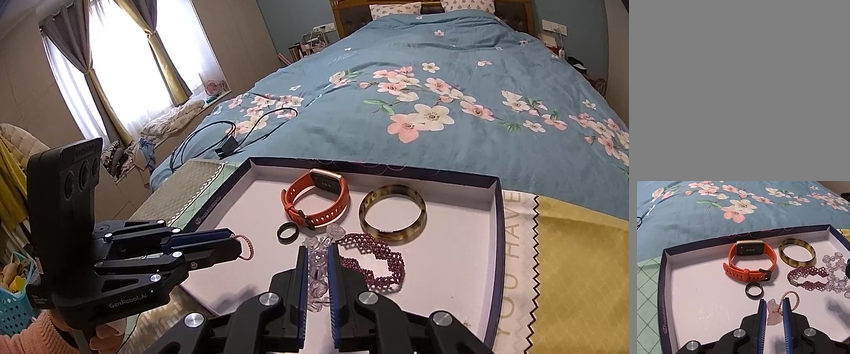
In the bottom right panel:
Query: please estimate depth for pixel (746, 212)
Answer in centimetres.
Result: Its depth is about 46.0 cm.
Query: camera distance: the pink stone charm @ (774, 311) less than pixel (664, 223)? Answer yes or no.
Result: yes
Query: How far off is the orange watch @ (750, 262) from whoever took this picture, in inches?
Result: Roughly 8.8 in from the viewpoint.
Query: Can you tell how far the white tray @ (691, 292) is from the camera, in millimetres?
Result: 186 mm.
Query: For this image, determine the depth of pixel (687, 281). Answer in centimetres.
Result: I'd estimate 19.7 cm.
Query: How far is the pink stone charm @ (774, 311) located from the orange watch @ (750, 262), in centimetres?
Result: I get 11.0 cm.
